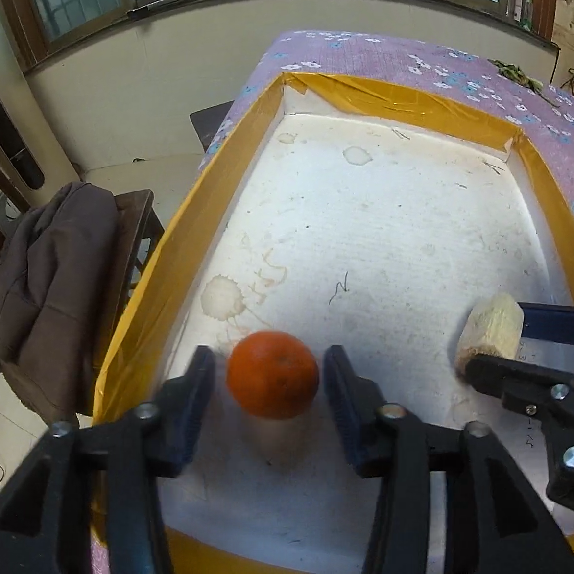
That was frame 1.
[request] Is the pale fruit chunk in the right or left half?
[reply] right
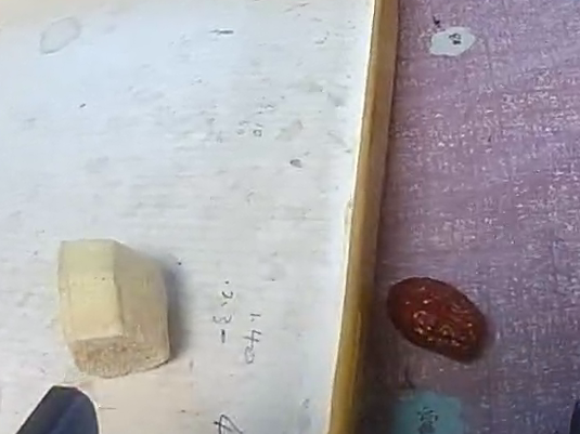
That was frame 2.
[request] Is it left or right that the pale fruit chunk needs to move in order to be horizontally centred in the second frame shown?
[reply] right
